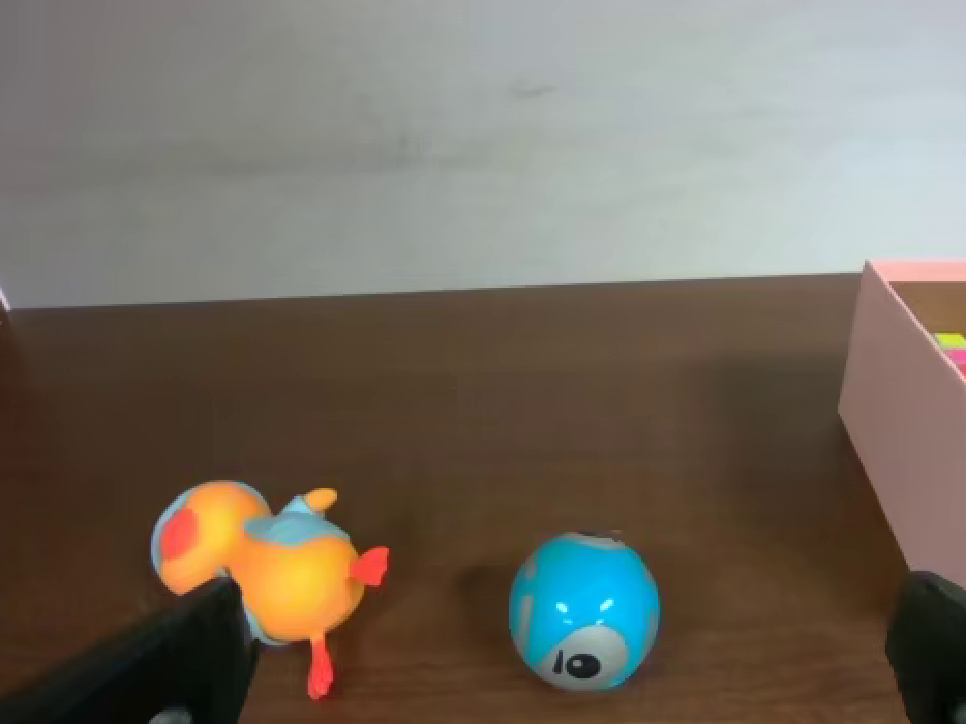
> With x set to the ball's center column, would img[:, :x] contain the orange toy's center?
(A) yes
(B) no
(A) yes
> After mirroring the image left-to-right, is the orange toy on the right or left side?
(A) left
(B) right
(B) right
